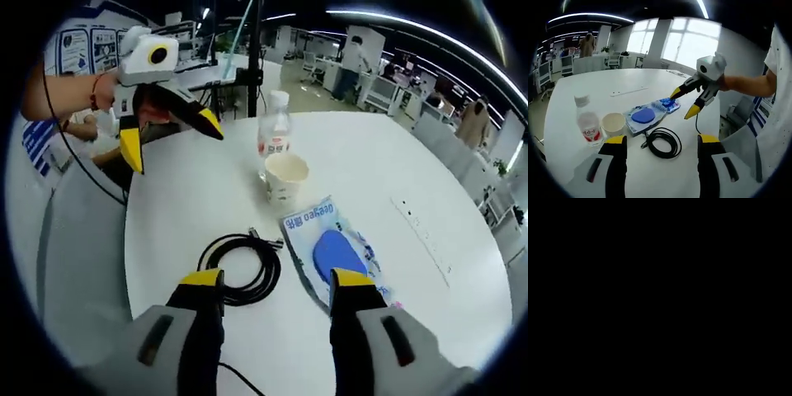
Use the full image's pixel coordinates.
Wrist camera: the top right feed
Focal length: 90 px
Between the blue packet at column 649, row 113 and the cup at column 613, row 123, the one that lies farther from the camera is the blue packet.
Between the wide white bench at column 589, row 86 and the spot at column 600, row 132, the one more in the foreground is the spot at column 600, row 132.
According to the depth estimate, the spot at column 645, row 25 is 286.9 centimetres from the camera.
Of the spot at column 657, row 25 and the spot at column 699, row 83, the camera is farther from the spot at column 657, row 25.
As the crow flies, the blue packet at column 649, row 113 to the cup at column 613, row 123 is 19.5 centimetres.
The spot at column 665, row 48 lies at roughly 272.5 centimetres from the camera.
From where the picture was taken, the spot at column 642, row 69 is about 123.1 centimetres away.
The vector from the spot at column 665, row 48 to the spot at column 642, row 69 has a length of 204.0 centimetres.
